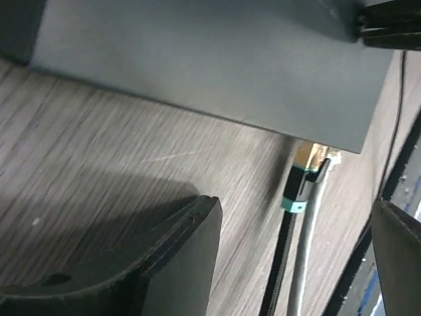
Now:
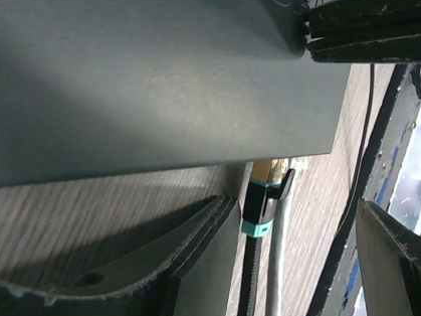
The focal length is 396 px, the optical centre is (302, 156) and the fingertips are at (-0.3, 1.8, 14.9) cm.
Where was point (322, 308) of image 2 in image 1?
[335, 315]
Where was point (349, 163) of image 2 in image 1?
[374, 179]
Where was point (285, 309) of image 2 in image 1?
[305, 300]
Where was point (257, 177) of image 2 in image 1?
[299, 161]
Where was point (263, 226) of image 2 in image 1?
[299, 205]
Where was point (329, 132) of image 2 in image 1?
[361, 131]
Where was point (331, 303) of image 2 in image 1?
[345, 312]
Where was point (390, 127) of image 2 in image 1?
[415, 154]
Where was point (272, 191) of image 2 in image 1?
[310, 175]
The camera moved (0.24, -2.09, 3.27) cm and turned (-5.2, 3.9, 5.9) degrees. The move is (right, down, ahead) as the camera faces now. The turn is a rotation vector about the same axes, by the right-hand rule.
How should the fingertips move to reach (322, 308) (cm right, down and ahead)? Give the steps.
Match in image 1: (335, 315)
Lens distortion: small
With the camera's turn undone = (335, 315) rotated by (5.2, -3.9, -5.9) degrees = (321, 271)
Parallax in y = 271 - 308 = -37 px
Pixels from centre = 271 - 156 = 115 px
Depth = (focal length · move down - pixels from centre · move ahead) / parallax = (396 · (-2.09) - 115 · 3.27) / (-37) = (-827.64 - 376.05) / (-37) = -1203.69 / (-37) = 32.5 cm
Right of the camera = (x - centre x) · depth / focal length = (322 - 302) · 32.5 / 396 = 1.6 cm
Down from the camera = (y - centre y) · depth / focal length = (308 - 156) · 32.5 / 396 = 12.5 cm
Offset = (right, down, depth) - fingertips = (1.6, 12.5, 32.5) - (-0.3, 1.8, 14.9) = (1.9, 10.7, 17.6) cm
If I closed now, would that point be between the fingertips? no
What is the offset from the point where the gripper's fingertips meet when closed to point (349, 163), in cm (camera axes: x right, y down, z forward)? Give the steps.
Match in image 1: (374, 179)
Lens distortion: small
With the camera's turn undone = (374, 179) rotated by (5.2, -3.9, -5.9) degrees = (347, 137)
Parallax in y = 137 - 163 = -26 px
Pixels from centre = 137 - 156 = -19 px
Depth = (focal length · move down - pixels from centre · move ahead) / parallax = (396 · (-2.09) - (-19) · 3.27) / (-26) = (-827.64 - (-62.13)) / (-26) = -765.51 / (-26) = 29.4 cm
Right of the camera = (x - centre x) · depth / focal length = (349 - 302) · 29.4 / 396 = 3.5 cm
Down from the camera = (y - centre y) · depth / focal length = (163 - 156) · 29.4 / 396 = 0.5 cm
Offset = (right, down, depth) - fingertips = (3.5, 0.5, 29.4) - (-0.3, 1.8, 14.9) = (3.8, -1.3, 14.5) cm
If I closed now, would that point be between the fingertips? no
